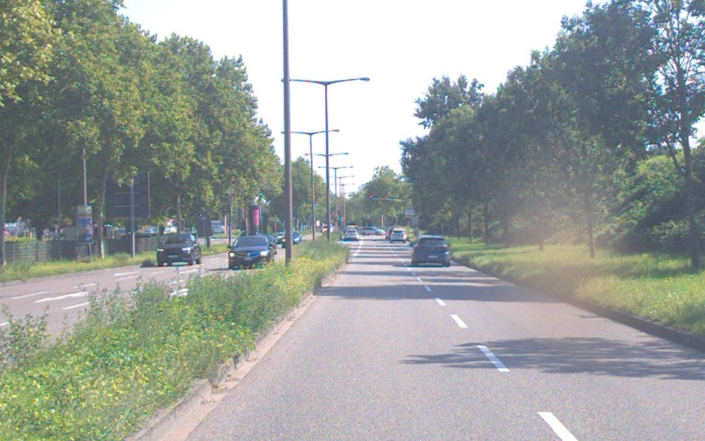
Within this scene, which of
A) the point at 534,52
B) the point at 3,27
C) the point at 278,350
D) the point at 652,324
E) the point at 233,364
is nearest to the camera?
the point at 233,364

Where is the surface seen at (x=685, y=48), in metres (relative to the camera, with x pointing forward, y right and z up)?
(31.41, 9.39, 4.63)

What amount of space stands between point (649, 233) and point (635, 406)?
36929 millimetres

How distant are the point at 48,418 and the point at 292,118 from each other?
26.5 m

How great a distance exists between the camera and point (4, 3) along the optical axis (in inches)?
1141

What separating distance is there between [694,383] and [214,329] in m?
5.58

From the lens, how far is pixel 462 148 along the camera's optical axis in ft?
246

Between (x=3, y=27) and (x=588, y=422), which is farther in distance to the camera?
(x=3, y=27)

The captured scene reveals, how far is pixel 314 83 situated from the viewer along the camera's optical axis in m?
67.9

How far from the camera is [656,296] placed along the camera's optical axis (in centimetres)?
2033

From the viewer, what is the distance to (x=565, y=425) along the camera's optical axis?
9149 mm

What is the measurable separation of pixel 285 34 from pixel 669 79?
11.2 meters

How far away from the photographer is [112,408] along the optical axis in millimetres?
7239

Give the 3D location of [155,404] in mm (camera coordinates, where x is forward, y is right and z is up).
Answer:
(8376, -1432, -1277)

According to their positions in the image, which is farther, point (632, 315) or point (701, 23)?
point (701, 23)

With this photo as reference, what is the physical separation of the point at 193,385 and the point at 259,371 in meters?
3.16

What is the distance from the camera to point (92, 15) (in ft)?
148

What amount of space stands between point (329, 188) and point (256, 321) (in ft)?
174

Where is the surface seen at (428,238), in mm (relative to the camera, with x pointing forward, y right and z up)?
(52906, 3587, -794)

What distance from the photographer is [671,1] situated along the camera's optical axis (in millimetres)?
28967

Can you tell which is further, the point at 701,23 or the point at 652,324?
the point at 701,23

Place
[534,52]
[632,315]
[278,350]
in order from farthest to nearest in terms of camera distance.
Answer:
[534,52], [632,315], [278,350]

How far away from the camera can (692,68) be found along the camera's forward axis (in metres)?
30.4
